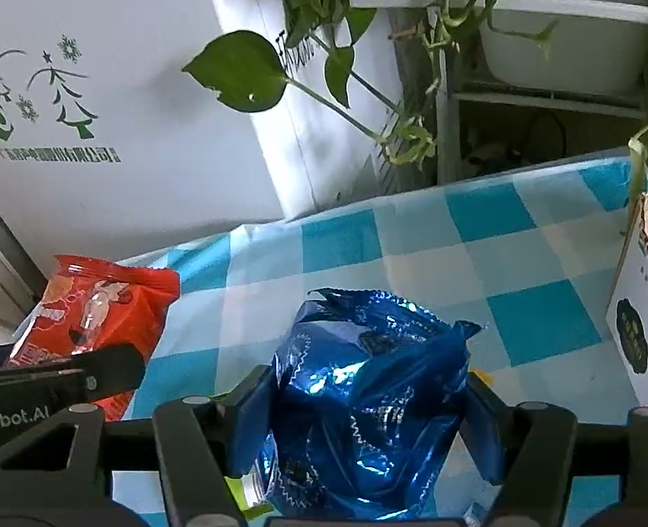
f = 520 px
Does pixel (1, 318) lie farther from the camera than pixel (121, 221)?
yes
distance from camera to pixel (426, 358)?
roughly 119 mm
Could you figure out which of pixel (407, 228) and pixel (231, 406) is farther away?
pixel (407, 228)
How much is the distance from pixel (231, 406) to pixel (426, 358)?
roughly 46 mm
How distant is pixel (387, 340) from pixel (121, 221)?
roughly 436 mm
Please report the distance between the lens and pixel (357, 225).
roughly 383 mm
Does the gap between the lens and pixel (387, 340) exceed 300 mm?
no
